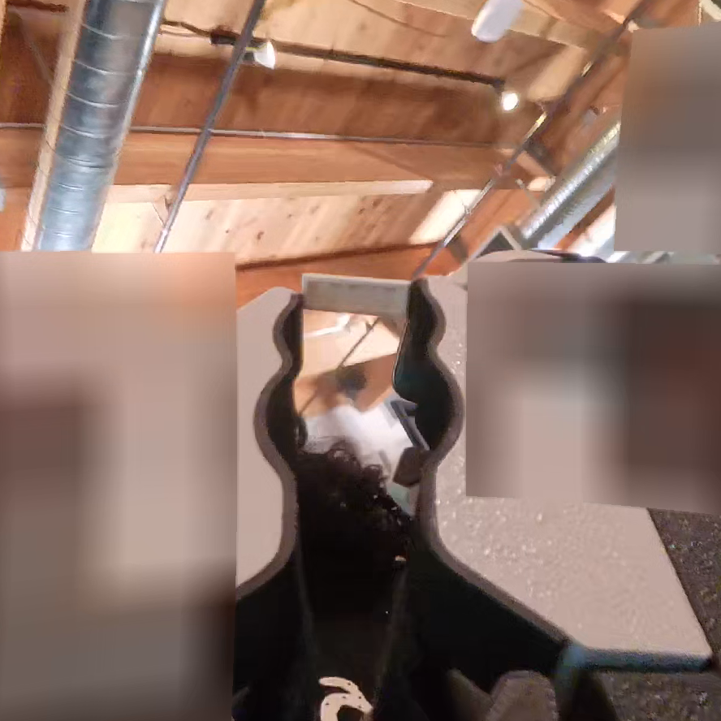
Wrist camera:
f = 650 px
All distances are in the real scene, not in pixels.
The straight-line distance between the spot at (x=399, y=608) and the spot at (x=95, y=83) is 240.3 centimeters.
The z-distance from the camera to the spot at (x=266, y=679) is 22.0 centimeters.
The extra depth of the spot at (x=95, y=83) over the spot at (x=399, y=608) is 195.6 centimeters.
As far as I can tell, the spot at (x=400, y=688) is 22.9 centimeters from the camera.
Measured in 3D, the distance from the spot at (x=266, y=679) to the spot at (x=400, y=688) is 4.6 centimeters.
